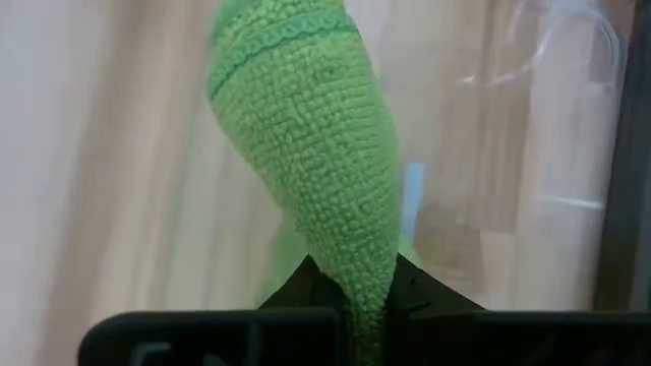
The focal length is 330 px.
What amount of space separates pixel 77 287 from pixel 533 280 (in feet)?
0.823

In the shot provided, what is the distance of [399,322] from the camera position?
0.065 metres

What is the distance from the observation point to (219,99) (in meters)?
0.076

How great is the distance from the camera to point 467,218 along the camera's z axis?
168 mm

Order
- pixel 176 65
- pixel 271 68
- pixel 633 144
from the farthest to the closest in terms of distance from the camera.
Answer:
pixel 176 65, pixel 633 144, pixel 271 68

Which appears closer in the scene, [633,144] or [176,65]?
[633,144]

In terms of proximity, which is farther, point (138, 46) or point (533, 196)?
point (138, 46)

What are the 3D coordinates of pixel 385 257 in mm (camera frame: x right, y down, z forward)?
(14, 17, 76)

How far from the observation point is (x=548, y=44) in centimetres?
16.9

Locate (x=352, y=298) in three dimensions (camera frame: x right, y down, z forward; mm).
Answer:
(6, 25, 72)

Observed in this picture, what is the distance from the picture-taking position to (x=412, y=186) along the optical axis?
173 mm

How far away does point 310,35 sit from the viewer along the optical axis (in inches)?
2.84

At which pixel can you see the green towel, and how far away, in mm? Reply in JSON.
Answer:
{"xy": [310, 143], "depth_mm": 72}

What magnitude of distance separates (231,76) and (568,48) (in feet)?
0.588

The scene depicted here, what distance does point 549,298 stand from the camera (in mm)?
161

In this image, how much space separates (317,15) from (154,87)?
0.158 metres

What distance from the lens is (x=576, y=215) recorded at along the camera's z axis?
16.2cm

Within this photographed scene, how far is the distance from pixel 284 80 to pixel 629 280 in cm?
17.6
